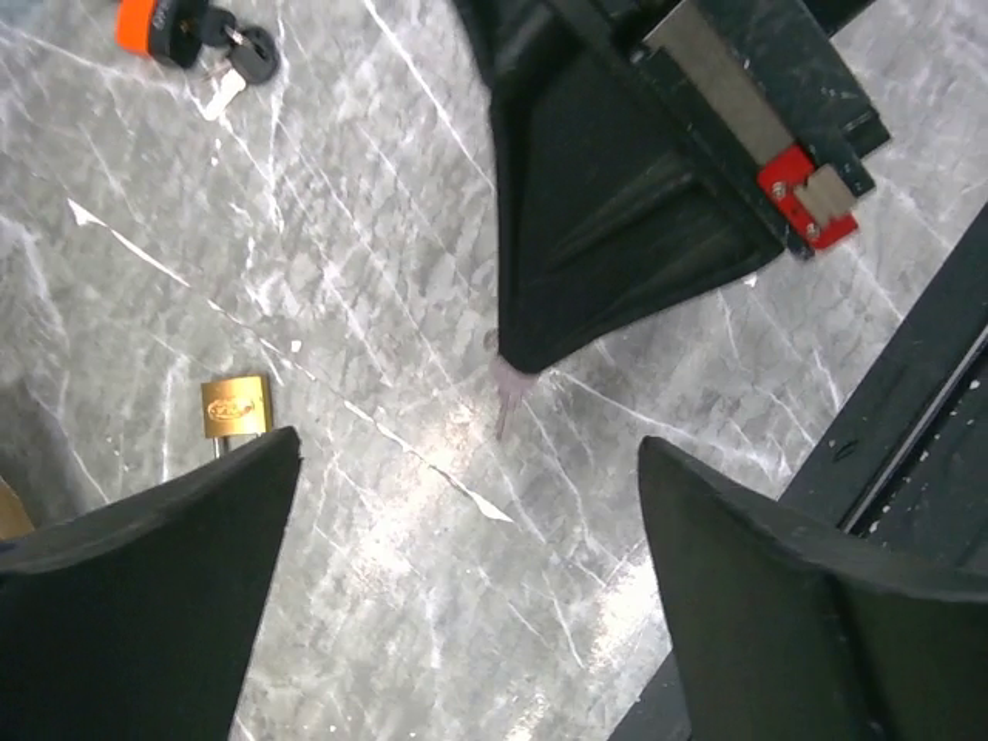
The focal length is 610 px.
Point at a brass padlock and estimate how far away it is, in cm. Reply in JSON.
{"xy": [235, 402], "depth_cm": 33.0}
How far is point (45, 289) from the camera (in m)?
0.364
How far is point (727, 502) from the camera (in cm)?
9.9
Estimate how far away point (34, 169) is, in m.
0.369
